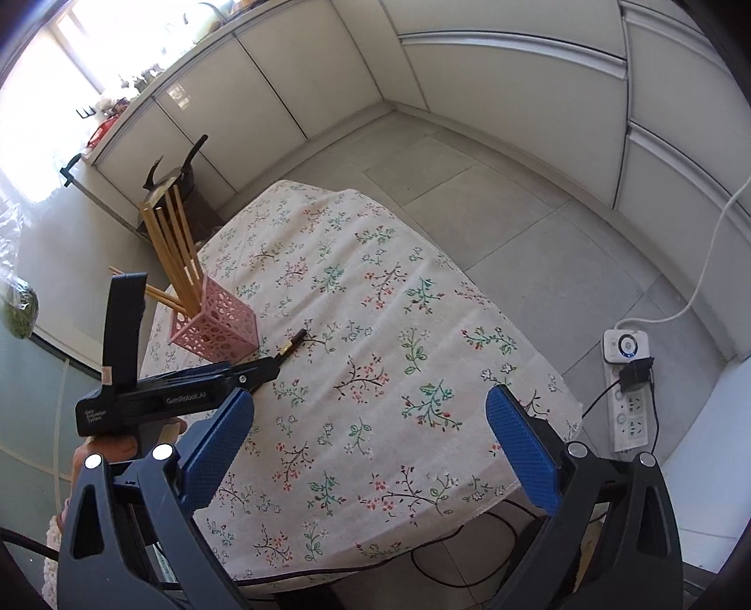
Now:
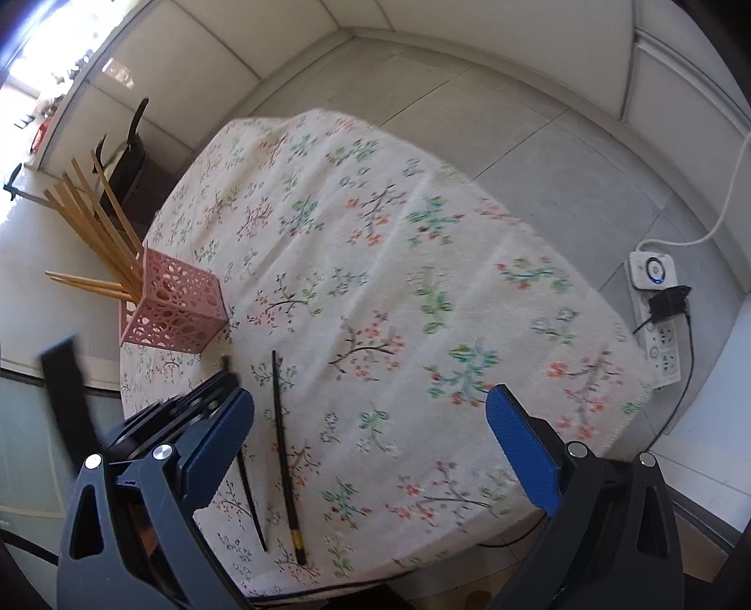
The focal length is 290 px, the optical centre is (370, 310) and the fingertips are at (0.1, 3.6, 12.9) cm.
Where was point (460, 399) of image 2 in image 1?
[423, 421]
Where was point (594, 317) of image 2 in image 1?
[534, 373]
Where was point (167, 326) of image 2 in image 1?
[211, 339]
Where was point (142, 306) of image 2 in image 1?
[198, 319]
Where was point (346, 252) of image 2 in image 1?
[359, 311]
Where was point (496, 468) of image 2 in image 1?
[445, 474]
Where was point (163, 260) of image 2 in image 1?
[217, 289]
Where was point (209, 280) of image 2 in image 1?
[248, 313]
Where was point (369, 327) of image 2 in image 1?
[367, 365]
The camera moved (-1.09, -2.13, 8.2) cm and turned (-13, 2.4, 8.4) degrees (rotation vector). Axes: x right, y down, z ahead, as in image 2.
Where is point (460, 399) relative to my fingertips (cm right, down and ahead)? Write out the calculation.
Match in image 1: (423, 421)
Lens distortion: small
Without the rotation = (423, 421) rotated by (13, -2.4, -8.4) degrees = (418, 343)
Shift in y = 343 - 399 = -56 px
Pixels from centre = 343 - 310 = 33 px
Depth = (focal length * move down - pixels from centre * move ahead) / shift = (290 * (-2.13) - 33 * 8.2) / (-56) = (-617.7 - 270.6) / (-56) = -888.3 / (-56) = 15.9 cm
Right of the camera ≈ 5.3 cm
Down from the camera ≈ 5.2 cm
Offset = (right, down, depth) - fingertips = (5.3, 5.2, 15.9) - (0.1, 3.6, 12.9) = (5.2, 1.6, 3.0) cm
Would closing now pinch that exact spot? no
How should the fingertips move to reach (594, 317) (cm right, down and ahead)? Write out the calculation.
Match in image 1: (534, 373)
Lens distortion: too large to triangulate
Depth ≈ 14.1 cm
Right of the camera ≈ 14.0 cm
Down from the camera ≈ 0.4 cm
Offset = (right, down, depth) - fingertips = (14.0, 0.4, 14.1) - (0.1, 3.6, 12.9) = (13.9, -3.2, 1.2) cm
Would closing now pinch that exact spot? no
